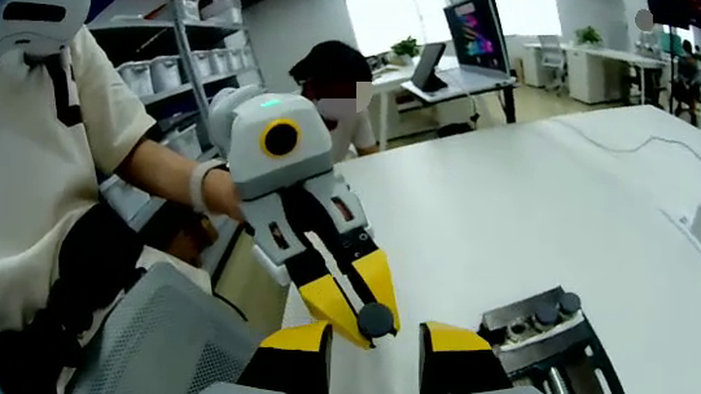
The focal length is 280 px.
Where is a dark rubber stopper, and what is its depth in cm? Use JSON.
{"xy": [375, 319], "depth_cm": 12.4}
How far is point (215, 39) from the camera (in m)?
2.415
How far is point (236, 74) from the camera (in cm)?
249.3
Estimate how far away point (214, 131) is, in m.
0.168
